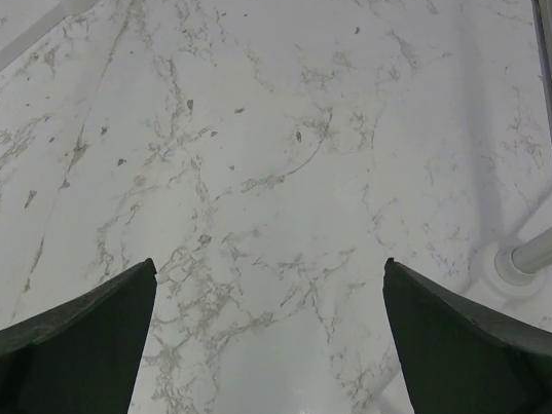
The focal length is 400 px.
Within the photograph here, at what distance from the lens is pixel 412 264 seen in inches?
15.16

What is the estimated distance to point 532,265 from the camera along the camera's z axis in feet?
1.05

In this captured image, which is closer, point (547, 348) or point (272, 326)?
point (547, 348)

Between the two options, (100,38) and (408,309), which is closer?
(408,309)

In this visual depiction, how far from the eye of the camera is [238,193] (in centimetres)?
41.3

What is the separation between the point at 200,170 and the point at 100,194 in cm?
10.6

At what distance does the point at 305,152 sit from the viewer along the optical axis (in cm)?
43.3

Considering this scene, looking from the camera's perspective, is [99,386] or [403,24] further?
[403,24]

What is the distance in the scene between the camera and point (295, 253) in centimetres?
38.8

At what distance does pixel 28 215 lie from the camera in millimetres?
401

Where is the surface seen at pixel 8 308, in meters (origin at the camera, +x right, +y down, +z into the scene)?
(-0.247, 0.094, 0.364)

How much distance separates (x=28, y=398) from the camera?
7.1 centimetres

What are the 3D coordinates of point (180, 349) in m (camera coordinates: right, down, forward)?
(-0.085, 0.127, 0.352)

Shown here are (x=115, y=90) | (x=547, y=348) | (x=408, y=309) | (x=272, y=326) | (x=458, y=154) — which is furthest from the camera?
(x=115, y=90)

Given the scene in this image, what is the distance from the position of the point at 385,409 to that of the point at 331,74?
1.170ft

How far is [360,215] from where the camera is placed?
405 millimetres

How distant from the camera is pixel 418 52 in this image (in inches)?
19.37

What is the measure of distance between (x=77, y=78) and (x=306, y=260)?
1.121 feet

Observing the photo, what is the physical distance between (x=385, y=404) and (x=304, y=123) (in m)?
0.29

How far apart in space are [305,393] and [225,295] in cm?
11.1

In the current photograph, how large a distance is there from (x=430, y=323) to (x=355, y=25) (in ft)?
1.59

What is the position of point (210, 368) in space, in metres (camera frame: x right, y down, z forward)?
(-0.057, 0.141, 0.346)

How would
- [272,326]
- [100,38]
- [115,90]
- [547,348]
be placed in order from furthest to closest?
[100,38]
[115,90]
[272,326]
[547,348]
